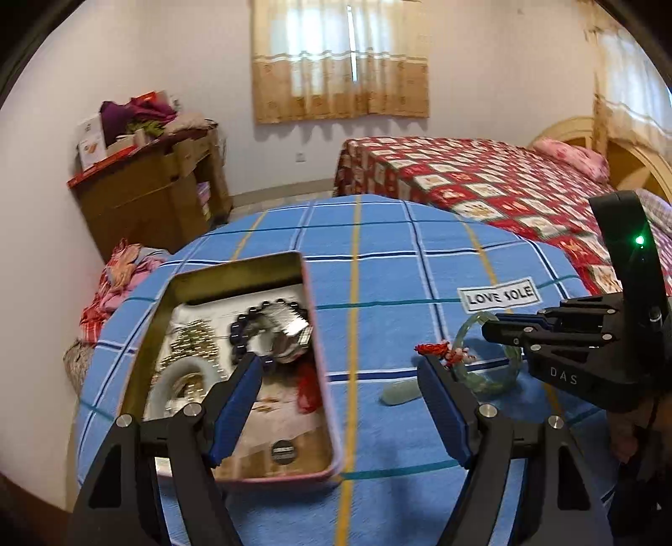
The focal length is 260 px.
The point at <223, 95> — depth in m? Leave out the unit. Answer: 1.45
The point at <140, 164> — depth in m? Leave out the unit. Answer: 0.75
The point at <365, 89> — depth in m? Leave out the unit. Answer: 1.61
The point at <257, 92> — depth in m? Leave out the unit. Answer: 1.49
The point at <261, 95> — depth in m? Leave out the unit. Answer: 1.51
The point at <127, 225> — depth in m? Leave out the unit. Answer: 0.89
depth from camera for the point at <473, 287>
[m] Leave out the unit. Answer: 0.25
